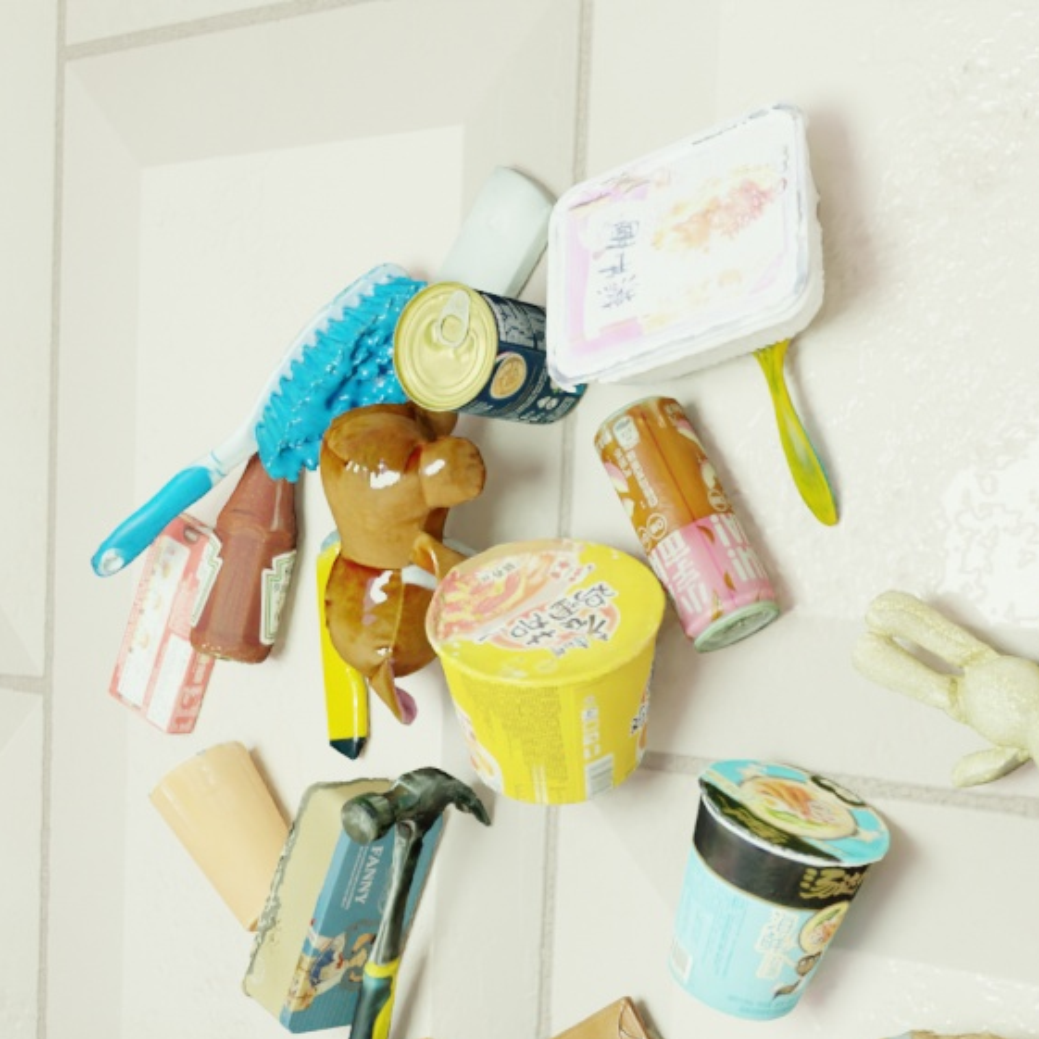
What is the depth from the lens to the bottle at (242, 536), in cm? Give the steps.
Edges: (261, 438), (215, 658)
Real size across the view ≈ 15.9 cm
Size in the image = √((261 − 215)² + (658 − 438)²) = 225 px
Focal length ≈ 1700 px
Depth = focal length × real size ÷ size in the image = 1700 × 15.9 ÷ 225 = 120.1 cm
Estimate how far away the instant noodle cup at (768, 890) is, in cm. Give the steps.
Edges: (824, 777), (694, 998)
Real size across the view ≈ 14.5 cm
Size in the image = √((824 − 694)² + (998 − 777)²) = 256 px
Depth = focal length × real size ÷ size in the image = 1700 × 14.5 ÷ 256 = 96.3 cm
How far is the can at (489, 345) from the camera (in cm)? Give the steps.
Edges: (394, 363), (584, 388)
Real size across the view ≈ 11.7 cm
Size in the image = √((584 − 394)² + (388 − 363)²) = 192 px
Depth = focal length × real size ÷ size in the image = 1700 × 11.7 ÷ 192 = 103.6 cm
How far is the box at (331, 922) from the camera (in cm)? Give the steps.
Edges: (383, 778), (297, 1034)
Real size across the view ≈ 18.1 cm
Size in the image = √((383 − 297)² + (1034 − 778)²) = 270 px
Depth = focal length × real size ÷ size in the image = 1700 × 18.1 ÷ 270 = 114.0 cm
